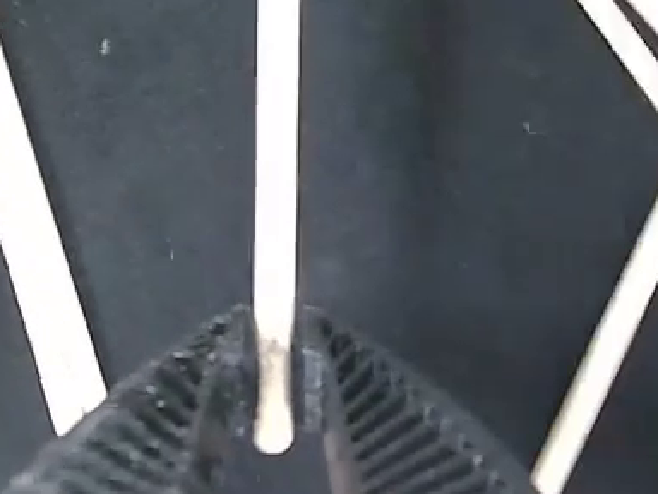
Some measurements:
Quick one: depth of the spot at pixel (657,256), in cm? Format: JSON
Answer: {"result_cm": 18.9}
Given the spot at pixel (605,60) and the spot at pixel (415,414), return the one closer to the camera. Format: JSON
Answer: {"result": "spot at pixel (415,414)"}
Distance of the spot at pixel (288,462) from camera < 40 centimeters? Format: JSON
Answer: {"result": true}
